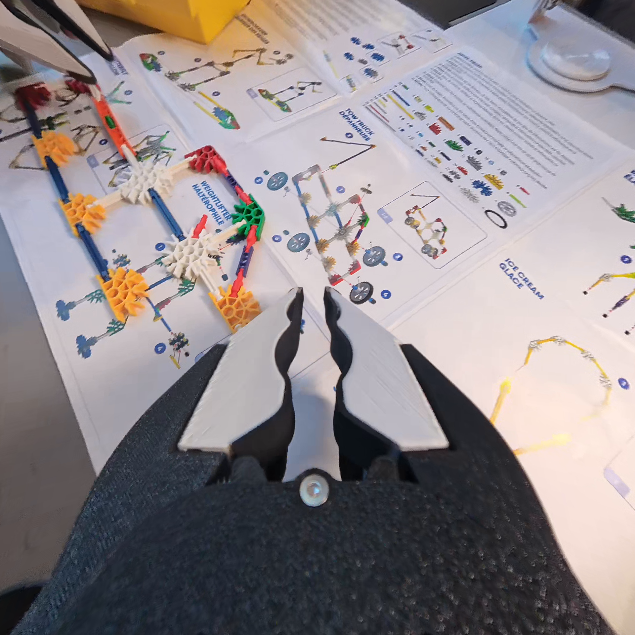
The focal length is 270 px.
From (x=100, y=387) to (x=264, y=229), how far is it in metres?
0.142

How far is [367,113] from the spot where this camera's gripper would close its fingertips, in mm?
192

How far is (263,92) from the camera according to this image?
0.799 ft

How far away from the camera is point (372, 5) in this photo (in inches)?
11.58

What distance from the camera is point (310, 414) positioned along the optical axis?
15.3cm

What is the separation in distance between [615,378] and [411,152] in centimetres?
21.1

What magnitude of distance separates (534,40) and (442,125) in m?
0.170

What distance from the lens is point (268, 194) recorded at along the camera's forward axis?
20.6cm

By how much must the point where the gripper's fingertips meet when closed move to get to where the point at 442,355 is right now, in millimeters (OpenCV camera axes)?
(77, 38, 12)

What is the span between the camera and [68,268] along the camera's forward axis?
181 mm

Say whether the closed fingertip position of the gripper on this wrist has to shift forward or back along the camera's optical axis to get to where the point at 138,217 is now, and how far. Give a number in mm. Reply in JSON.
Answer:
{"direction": "forward", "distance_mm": 43}

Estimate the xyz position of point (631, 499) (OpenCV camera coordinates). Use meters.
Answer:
(0.163, 0.095, 0.138)

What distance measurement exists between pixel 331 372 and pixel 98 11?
0.450 metres

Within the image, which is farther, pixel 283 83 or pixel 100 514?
pixel 283 83

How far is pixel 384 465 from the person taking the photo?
2.31 inches

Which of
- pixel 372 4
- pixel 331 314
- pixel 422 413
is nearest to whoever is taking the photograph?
pixel 422 413

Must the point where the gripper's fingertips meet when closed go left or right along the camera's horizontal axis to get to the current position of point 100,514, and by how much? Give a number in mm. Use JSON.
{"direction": "left", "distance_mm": 42}

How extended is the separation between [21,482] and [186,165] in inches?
8.77

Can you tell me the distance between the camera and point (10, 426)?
147 millimetres

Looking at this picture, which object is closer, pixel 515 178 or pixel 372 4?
pixel 515 178

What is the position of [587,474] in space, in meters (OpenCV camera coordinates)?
(0.144, 0.084, 0.142)

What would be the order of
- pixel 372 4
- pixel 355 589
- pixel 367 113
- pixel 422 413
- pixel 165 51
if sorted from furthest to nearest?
pixel 372 4 → pixel 165 51 → pixel 367 113 → pixel 422 413 → pixel 355 589

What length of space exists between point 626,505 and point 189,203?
12.65 inches

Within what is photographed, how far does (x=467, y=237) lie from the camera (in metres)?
0.195

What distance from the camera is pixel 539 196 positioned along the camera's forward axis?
20.9 cm

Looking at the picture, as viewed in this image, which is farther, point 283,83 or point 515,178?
point 283,83

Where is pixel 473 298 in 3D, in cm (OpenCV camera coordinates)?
(10.4, -1.3, 17.8)
